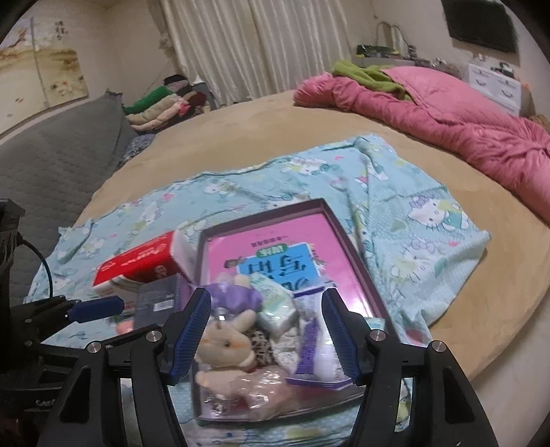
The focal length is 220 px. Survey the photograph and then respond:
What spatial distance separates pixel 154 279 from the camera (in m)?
0.272

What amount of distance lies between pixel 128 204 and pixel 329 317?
2.414ft

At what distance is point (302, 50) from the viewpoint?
2162mm

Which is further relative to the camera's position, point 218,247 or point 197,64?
point 197,64

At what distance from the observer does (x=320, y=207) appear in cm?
37.9

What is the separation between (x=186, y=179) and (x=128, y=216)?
0.213 metres

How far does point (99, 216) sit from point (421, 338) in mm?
932

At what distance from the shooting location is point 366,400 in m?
0.045

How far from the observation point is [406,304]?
211 mm

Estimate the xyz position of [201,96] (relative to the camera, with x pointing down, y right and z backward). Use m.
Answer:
(-1.422, -0.797, -2.060)

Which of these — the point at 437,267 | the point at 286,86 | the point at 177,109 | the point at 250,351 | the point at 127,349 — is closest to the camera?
the point at 127,349

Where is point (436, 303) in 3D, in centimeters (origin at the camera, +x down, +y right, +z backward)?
(9.3, 19.9, -20.2)

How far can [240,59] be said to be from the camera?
6.910ft

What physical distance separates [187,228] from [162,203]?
18.0 cm

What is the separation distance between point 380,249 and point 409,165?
26.3cm

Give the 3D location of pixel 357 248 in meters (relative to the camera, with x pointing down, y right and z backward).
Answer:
(0.036, 0.123, -0.311)

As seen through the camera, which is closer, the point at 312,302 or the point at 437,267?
the point at 312,302

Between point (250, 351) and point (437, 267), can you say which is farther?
point (437, 267)

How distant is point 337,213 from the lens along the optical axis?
0.380 metres

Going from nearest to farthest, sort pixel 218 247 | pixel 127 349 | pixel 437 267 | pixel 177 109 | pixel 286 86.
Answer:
pixel 127 349
pixel 437 267
pixel 218 247
pixel 177 109
pixel 286 86

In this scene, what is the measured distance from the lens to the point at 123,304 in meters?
0.165

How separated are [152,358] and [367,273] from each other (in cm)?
24.3

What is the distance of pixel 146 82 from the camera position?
192.1cm
